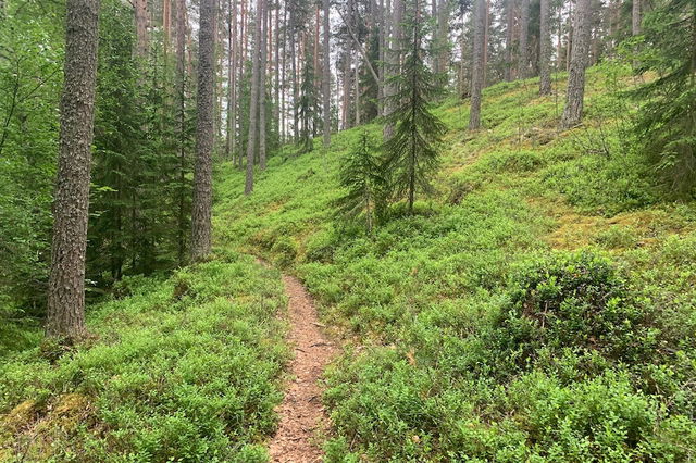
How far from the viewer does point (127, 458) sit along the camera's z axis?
12.5ft

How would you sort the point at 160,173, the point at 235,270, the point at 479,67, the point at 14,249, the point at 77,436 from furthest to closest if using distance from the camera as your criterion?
the point at 479,67
the point at 160,173
the point at 235,270
the point at 14,249
the point at 77,436

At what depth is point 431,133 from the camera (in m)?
10.9

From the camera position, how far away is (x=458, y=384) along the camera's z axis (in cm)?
447

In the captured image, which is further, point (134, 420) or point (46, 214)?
point (46, 214)

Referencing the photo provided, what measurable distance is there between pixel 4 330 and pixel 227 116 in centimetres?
3985

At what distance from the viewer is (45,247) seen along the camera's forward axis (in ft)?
26.5

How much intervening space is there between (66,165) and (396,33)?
17.4 metres

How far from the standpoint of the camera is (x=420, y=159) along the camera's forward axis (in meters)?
11.0

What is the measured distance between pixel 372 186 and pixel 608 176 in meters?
6.49

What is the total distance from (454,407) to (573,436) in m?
1.20

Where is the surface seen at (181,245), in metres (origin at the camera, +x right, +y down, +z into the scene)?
(-6.24, 0.51, 13.18)

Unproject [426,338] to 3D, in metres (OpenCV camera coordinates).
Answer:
(1.27, 1.72, 5.66)

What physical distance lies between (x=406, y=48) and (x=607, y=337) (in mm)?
9520

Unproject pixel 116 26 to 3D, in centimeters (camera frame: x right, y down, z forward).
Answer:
(-803, -713, 1225)

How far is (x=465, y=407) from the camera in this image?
3955 mm

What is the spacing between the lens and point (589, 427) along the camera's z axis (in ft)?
10.6

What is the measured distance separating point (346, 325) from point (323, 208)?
29.9ft

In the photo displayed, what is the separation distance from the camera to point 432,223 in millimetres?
10555

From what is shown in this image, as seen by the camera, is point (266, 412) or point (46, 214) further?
point (46, 214)

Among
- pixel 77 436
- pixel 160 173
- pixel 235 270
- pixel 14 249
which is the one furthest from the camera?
pixel 160 173

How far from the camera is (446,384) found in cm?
454

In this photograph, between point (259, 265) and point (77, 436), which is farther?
point (259, 265)
